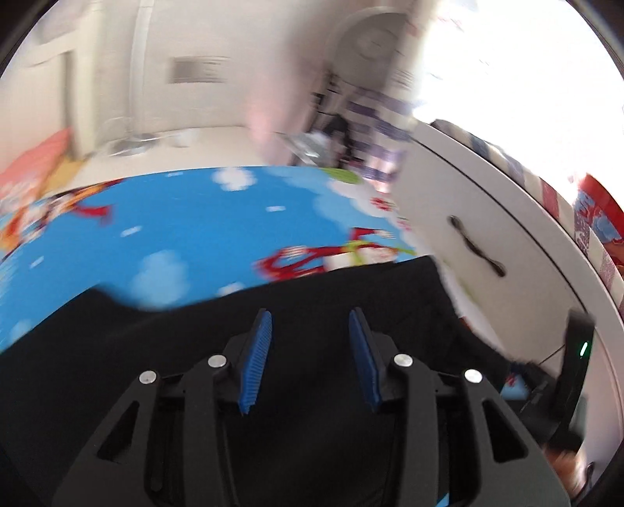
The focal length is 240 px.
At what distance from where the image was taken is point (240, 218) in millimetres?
313

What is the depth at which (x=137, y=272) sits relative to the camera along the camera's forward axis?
211mm

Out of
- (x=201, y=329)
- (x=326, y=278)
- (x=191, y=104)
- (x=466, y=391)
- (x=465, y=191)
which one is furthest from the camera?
(x=191, y=104)

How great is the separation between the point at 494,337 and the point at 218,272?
38.3cm

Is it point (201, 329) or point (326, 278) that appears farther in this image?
point (326, 278)

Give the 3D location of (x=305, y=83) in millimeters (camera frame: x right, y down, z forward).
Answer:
(-20, -586, 654)

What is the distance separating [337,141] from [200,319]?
1.842ft

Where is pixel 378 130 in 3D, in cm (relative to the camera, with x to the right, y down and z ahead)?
(14.9, -28.4, 46.8)

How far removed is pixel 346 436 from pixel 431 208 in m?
0.352

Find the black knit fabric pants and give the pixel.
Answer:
(273, 350)

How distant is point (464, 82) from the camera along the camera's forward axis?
28.2 centimetres

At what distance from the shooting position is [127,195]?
28.9cm

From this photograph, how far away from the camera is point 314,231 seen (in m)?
0.329

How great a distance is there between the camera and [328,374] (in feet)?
0.560

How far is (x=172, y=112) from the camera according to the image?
0.555 meters

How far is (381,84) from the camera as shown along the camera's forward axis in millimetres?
523

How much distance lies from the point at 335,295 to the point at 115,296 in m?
0.228

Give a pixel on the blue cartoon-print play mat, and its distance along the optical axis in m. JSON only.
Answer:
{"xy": [175, 218], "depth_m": 0.282}

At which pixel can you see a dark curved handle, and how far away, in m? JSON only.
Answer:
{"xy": [474, 247], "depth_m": 0.293}

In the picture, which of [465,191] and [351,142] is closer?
[465,191]
